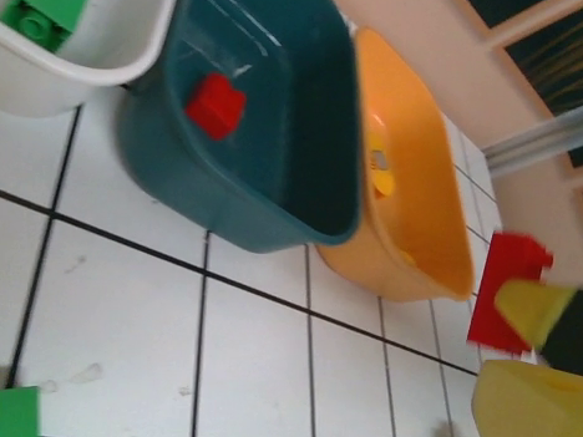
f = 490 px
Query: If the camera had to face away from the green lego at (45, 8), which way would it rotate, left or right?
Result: right
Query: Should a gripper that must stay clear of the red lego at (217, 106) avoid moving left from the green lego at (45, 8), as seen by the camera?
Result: no
